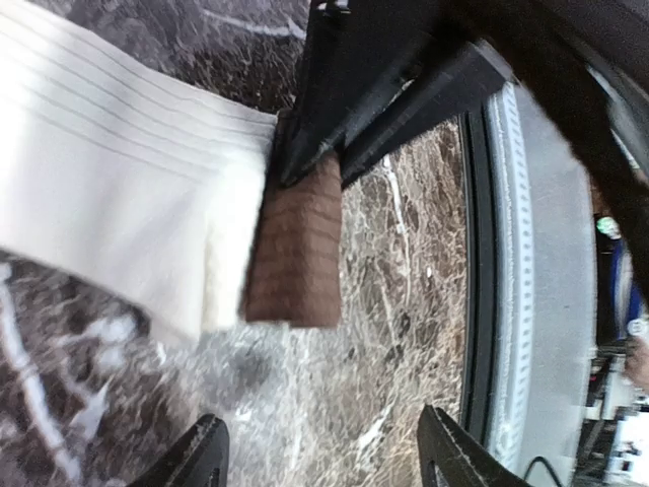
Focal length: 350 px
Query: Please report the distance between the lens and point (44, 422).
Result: Point (44, 422) sits about 0.074 m away.
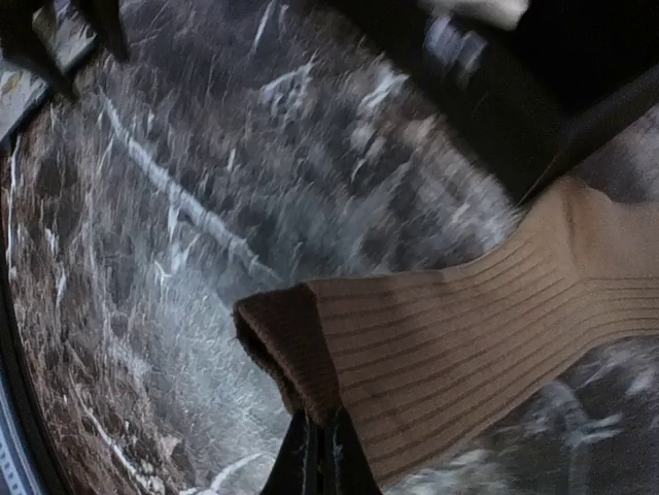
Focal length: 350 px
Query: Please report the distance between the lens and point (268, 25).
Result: Point (268, 25) sits about 0.242 m away.
